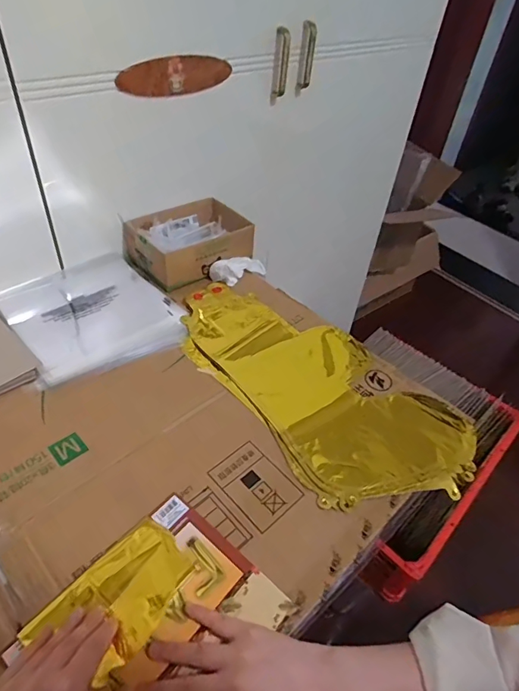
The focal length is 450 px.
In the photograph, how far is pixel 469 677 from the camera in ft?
1.169

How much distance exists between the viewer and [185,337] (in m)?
0.646

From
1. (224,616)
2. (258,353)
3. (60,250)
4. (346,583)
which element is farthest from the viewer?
(60,250)

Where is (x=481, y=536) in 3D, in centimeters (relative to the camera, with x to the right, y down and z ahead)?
(67.6, 58.3, 137.2)

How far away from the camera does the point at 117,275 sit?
771mm

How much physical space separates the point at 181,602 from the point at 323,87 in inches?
45.67

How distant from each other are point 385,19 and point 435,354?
69.71 inches

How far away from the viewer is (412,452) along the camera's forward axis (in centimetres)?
55.4

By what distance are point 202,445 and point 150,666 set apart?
21.5 cm

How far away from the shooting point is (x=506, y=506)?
146.3cm

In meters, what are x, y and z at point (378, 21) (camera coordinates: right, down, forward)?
(0.256, -0.694, 0.964)

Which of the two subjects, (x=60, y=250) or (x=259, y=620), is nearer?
(x=259, y=620)

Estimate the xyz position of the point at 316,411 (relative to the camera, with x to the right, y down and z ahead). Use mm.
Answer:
(73, 85, 580)

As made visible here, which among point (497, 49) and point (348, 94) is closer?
point (348, 94)

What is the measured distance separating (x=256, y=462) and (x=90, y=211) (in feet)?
1.504

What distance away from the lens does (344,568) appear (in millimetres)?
447

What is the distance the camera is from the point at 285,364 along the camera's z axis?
62.9 cm

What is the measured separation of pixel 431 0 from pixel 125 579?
3.799 ft

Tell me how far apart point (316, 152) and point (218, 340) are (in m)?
0.819

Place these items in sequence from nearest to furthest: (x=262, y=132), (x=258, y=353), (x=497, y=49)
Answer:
1. (x=258, y=353)
2. (x=262, y=132)
3. (x=497, y=49)

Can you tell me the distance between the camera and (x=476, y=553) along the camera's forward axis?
134.6 cm

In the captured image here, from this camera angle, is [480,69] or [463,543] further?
[480,69]

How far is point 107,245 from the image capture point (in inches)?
28.94
